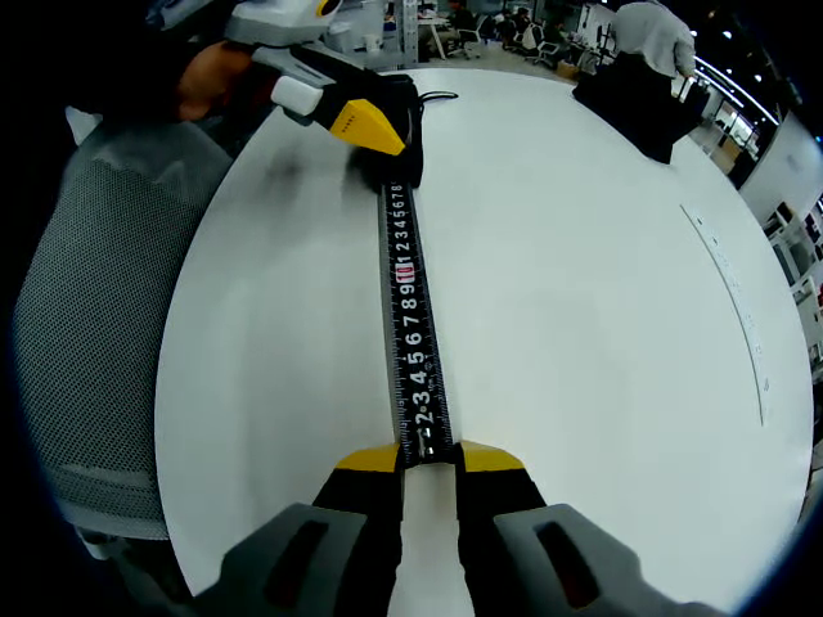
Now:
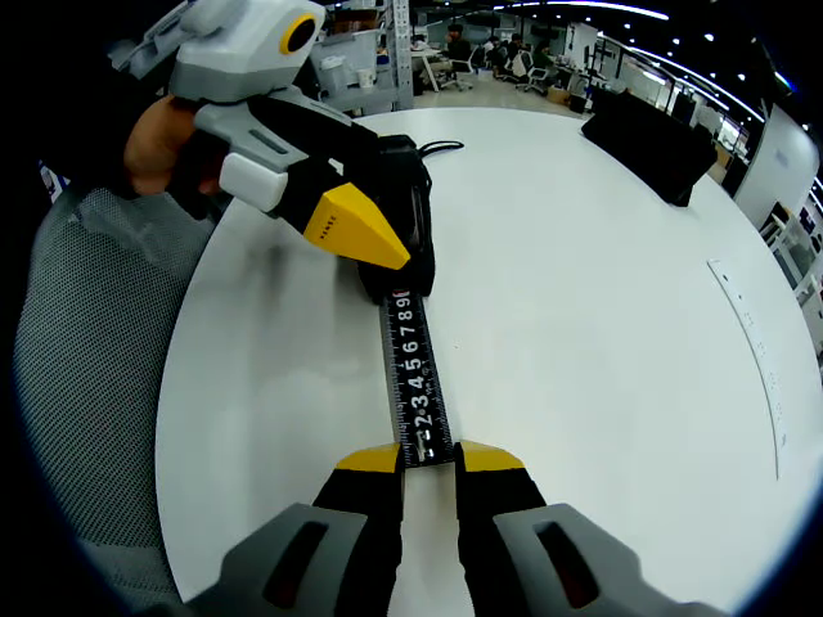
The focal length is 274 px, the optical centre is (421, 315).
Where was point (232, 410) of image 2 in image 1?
[245, 280]
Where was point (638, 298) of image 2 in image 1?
[603, 211]
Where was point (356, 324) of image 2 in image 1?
[360, 208]
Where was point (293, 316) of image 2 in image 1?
[307, 207]
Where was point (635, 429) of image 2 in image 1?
[601, 305]
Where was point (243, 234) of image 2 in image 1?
[262, 161]
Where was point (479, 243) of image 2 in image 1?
[463, 159]
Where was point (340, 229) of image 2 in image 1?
[356, 124]
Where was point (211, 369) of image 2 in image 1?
[230, 254]
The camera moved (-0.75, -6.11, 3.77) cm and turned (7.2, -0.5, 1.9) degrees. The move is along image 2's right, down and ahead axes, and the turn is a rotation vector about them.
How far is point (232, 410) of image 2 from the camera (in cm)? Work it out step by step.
In image 1: (245, 280)
Lens distortion: too large to triangulate
Depth ≈ 13.7 cm
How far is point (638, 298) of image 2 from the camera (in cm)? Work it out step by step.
In image 1: (603, 211)
Lens distortion: too large to triangulate
Depth ≈ 16.5 cm
